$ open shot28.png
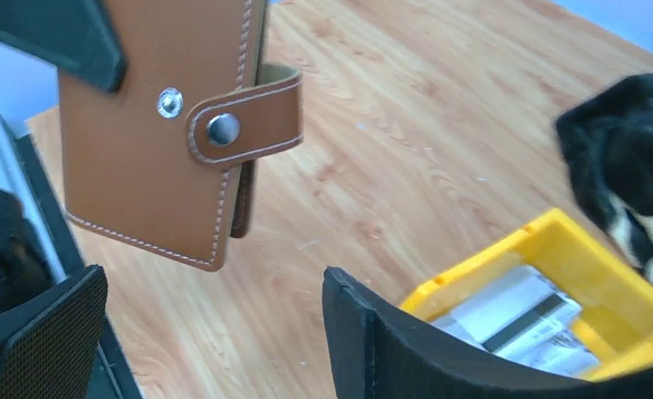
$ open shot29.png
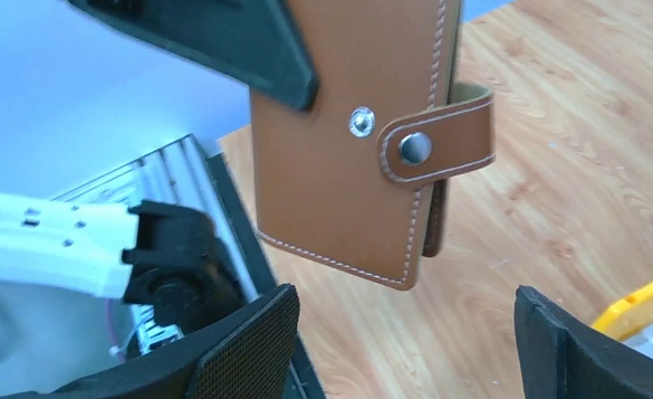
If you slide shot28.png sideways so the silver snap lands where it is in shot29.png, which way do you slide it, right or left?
Right.
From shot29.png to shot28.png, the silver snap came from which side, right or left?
Right.
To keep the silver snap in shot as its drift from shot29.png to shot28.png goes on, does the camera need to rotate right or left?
Left.
